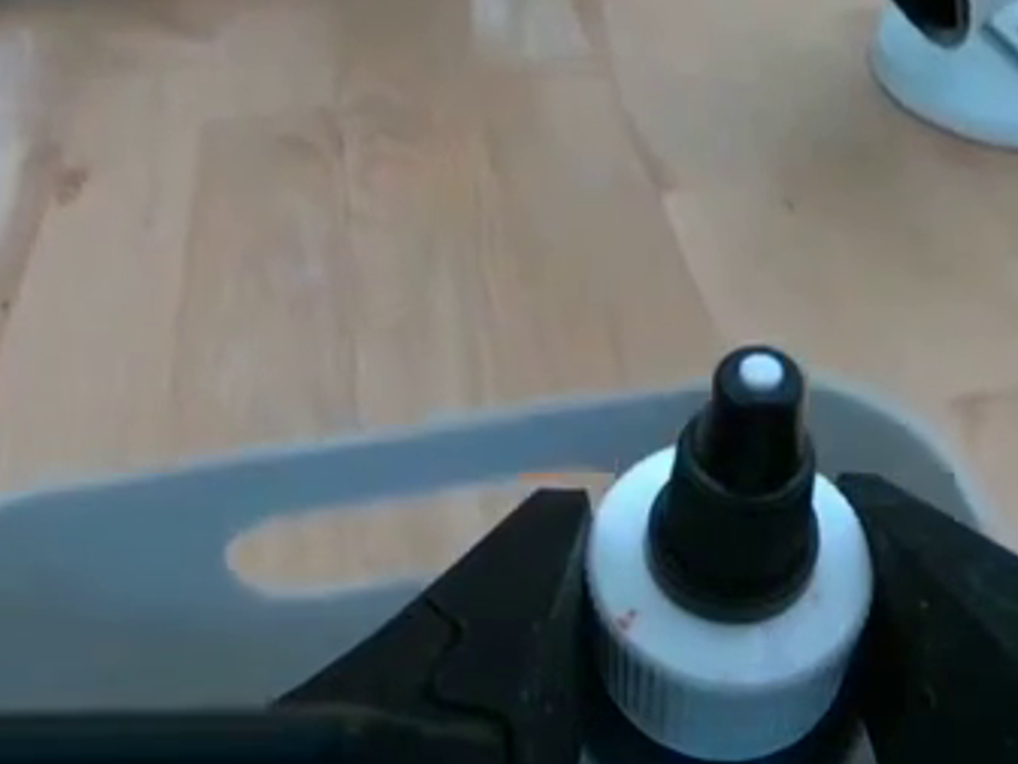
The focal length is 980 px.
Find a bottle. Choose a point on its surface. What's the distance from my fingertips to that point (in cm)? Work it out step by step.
Where the fingertips would meet: pixel (714, 512), depth ~ 10.9 cm
Bottle: pixel (728, 589), depth ~ 8.5 cm
Forward = object depth - fingertip depth = 8.5 - 10.9 = -2.4 cm
Right of the fingertips ~ -0.1 cm
Down from the fingertips ~ 0.3 cm
Straight-line distance = sqrt(forward**2 + right**2 + down**2) = sqrt((-2.4)**2 + (-0.1)**2 + 0.3**2) = 2.4 cm
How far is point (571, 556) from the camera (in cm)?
8.5
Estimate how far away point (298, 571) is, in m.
0.21
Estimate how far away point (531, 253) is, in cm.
28.3
